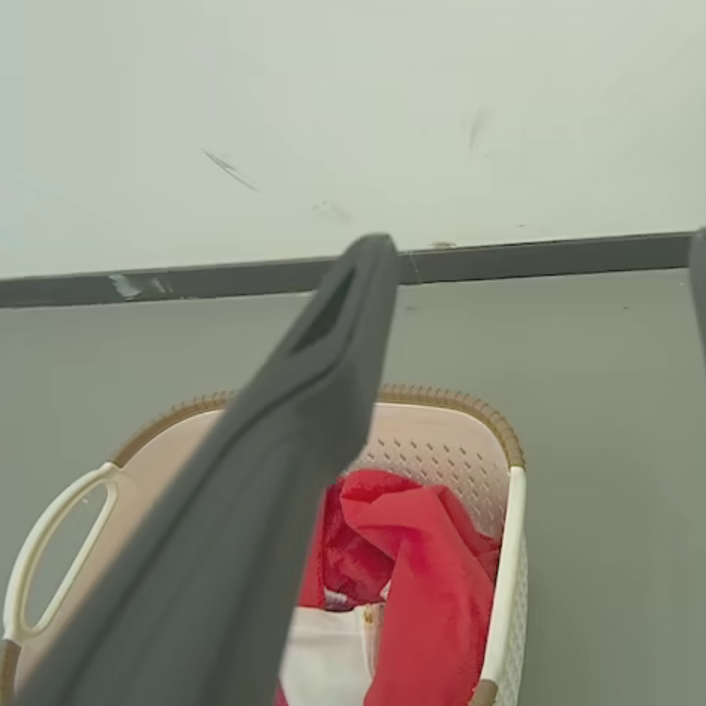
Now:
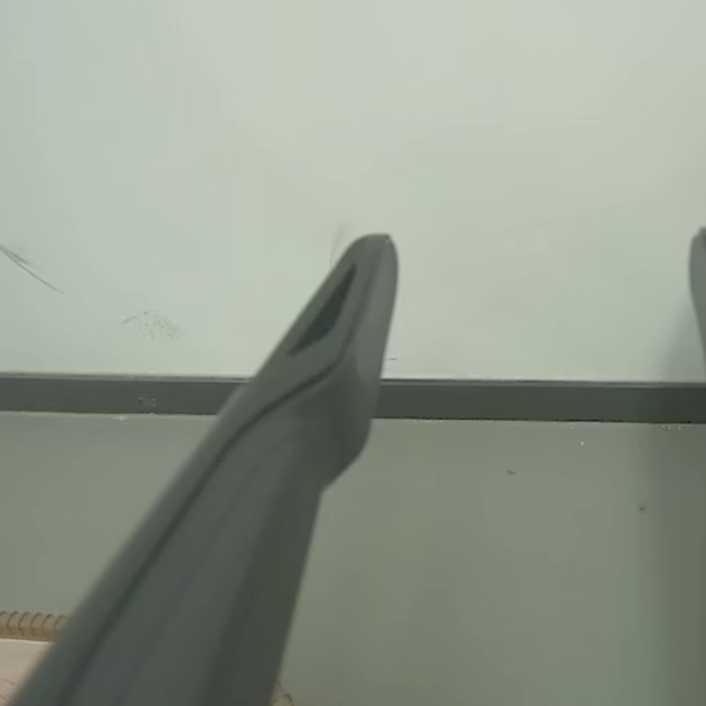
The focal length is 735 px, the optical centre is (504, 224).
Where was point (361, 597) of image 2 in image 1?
[517, 401]
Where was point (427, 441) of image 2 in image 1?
[553, 292]
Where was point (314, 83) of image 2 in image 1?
out of view
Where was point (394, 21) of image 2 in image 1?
out of view
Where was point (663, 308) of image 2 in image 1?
out of view
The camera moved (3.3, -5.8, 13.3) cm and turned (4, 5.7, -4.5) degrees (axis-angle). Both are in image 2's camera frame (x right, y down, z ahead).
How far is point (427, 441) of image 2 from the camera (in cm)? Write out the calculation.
Same point in image 1: (553, 292)
Lens distortion: small
Without the rotation = (553, 292) rotated by (-4, -5.7, 4.5) degrees = (472, 345)
Parallax in y = 345 - 441 = -96 px
Pixels from centre = 345 - 224 = 121 px
Depth = (focal length * move down - pixels from centre * move ahead) / parallax = (735 * (-5.8) - 121 * 13.3) / (-96) = (-4263 - 1609.3) / (-96) = -5872.3 / (-96) = 61.2 cm
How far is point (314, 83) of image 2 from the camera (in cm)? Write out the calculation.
Same point in image 1: out of view, so can't triangulate
Estimated depth ~ 44.1 cm
